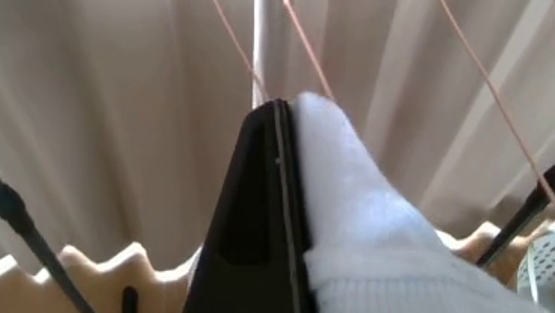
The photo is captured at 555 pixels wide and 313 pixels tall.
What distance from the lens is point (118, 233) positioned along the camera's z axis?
50.81 inches

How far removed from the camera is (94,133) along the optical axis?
932mm

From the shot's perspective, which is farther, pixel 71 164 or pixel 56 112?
pixel 71 164

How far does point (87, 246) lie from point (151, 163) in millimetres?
467

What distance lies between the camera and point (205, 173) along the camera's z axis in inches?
43.32

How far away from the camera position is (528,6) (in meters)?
0.754

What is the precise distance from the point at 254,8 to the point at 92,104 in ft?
1.153

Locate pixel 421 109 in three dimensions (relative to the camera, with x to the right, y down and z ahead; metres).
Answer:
(0.290, -0.097, 1.006)

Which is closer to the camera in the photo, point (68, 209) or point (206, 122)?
point (206, 122)

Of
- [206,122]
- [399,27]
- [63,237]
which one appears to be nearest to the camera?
[399,27]

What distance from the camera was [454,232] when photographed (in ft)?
4.867

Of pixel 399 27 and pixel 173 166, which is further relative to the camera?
pixel 173 166

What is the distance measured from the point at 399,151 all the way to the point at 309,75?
14.59 inches

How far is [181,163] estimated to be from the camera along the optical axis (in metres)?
1.053

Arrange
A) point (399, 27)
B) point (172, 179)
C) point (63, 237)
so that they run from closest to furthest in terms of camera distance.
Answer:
1. point (399, 27)
2. point (172, 179)
3. point (63, 237)

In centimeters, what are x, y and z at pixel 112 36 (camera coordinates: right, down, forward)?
(-24.9, -18.0, 72.3)

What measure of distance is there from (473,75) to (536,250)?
569mm

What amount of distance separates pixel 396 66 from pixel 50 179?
0.748m

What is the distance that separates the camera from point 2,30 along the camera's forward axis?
0.707 m

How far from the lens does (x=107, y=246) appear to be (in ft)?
4.390

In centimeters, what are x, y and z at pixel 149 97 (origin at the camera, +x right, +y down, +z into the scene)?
(-22.6, -10.5, 85.6)

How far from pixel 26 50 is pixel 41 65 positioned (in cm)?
3.7

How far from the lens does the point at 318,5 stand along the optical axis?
0.755 meters
